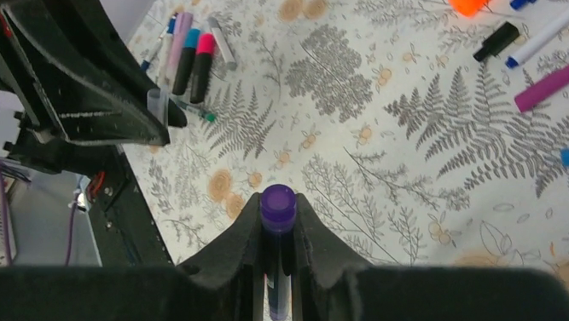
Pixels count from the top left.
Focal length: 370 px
What's the length of the vector from pixel x=282, y=62 to pixel x=223, y=219, in mm?
Answer: 198 mm
Pixel x=66, y=118 vs pixel x=174, y=225: is the first one farther from the camera? (yes/no)
Answer: no
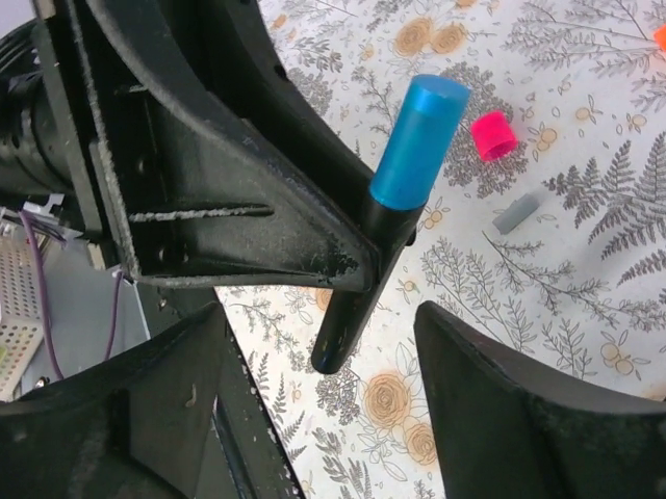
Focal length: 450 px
What's the length of the vector from pixel x=337, y=120 to pixel x=88, y=400, in mm?
Answer: 423 mm
Pixel x=18, y=373 vs pixel x=88, y=400: is the first one farther from the camera? (yes/no)
Answer: yes
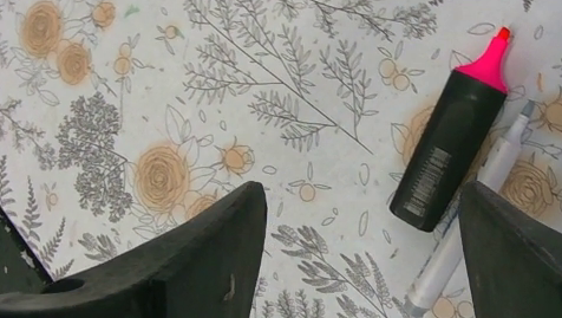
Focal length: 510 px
What's the length of the vector from pixel x=511, y=114 to pixel x=285, y=283, in mm?
Answer: 146 mm
Pixel x=446, y=12 vs pixel x=288, y=273: is the first one farther from the camera? (yes/no)
Answer: no
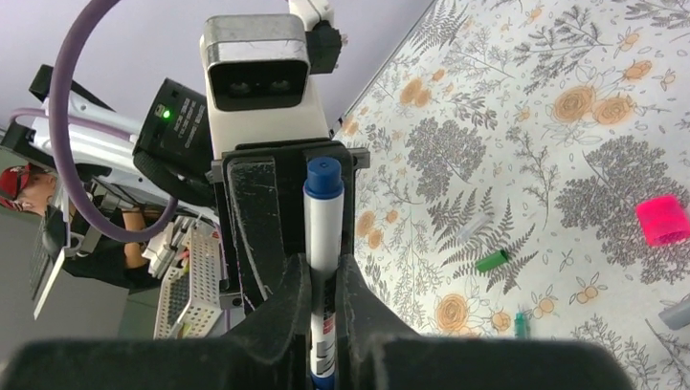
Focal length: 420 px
What's the length of the vector from pixel x=607, y=328 to pixel x=12, y=270, in mm?
Answer: 2598 mm
Pixel x=642, y=19 vs pixel x=265, y=175: is the first one farther from the camera? (yes/no)
Answer: yes
